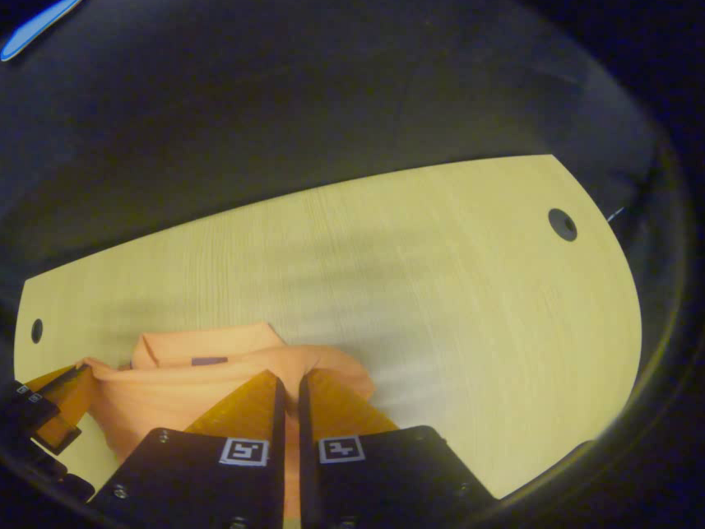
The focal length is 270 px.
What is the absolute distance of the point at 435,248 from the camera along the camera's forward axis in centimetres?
29.1

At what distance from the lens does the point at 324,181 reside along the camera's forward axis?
1.101 feet

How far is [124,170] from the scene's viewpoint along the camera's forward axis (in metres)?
0.191

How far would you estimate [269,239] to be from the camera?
301mm

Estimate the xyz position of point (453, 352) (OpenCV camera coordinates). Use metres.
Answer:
(0.102, 0.094, 0.229)

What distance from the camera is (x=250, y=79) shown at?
16.1 cm

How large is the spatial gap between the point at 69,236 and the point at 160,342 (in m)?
0.281

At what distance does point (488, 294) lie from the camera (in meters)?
0.259

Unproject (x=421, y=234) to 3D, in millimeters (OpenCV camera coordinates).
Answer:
(83, -39, 302)

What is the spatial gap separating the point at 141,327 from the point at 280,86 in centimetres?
33.9

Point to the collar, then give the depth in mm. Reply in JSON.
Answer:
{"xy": [206, 342], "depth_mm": 216}

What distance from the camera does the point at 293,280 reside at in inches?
10.76

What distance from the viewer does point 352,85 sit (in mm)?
200

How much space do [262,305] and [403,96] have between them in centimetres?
29.5

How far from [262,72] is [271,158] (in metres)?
0.119

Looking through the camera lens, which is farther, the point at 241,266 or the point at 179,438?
the point at 241,266

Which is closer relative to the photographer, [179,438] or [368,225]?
[179,438]

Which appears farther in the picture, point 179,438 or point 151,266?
point 151,266
